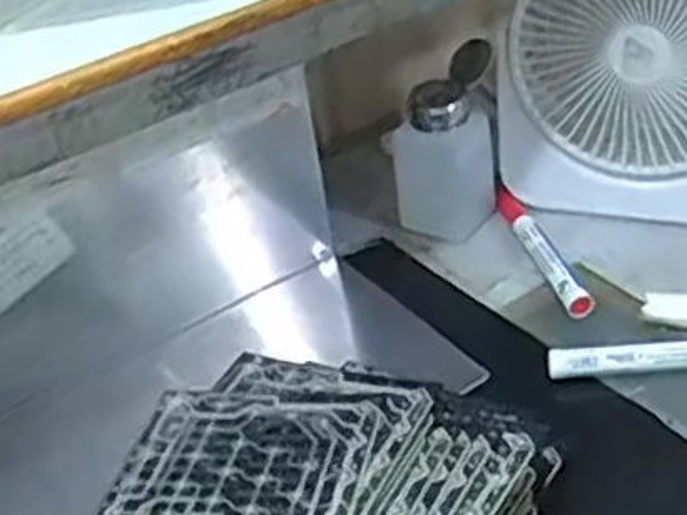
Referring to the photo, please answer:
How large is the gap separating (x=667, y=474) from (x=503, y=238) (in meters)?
0.24

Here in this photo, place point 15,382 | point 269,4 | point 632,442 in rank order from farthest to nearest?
point 15,382 > point 632,442 > point 269,4

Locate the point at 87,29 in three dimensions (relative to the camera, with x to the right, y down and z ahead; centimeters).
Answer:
(-10.8, -9.6, 43.8)

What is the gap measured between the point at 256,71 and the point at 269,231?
0.739 ft

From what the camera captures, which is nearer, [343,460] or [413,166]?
[343,460]

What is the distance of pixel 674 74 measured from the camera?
642 mm

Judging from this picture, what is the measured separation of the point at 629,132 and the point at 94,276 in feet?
1.19

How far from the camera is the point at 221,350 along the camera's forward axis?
682 millimetres

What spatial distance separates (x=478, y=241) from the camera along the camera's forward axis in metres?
0.72

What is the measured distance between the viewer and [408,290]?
2.243 ft

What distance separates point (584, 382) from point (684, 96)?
20.0cm

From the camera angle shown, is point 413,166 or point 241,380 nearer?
point 241,380

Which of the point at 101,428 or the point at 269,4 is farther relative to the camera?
the point at 101,428

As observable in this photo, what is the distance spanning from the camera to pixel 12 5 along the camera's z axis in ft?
1.54

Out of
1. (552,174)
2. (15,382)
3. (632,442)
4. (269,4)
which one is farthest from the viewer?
(552,174)

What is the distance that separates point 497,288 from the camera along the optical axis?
2.231ft

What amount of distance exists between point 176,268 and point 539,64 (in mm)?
275

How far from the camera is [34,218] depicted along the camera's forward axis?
1.925 feet

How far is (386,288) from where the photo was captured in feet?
2.26

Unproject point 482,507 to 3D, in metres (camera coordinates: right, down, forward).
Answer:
(0.060, 0.107, 0.437)

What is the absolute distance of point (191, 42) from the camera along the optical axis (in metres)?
0.43

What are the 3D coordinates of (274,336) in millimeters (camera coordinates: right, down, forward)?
(-46, 53, 691)

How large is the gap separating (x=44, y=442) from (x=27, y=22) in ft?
1.00
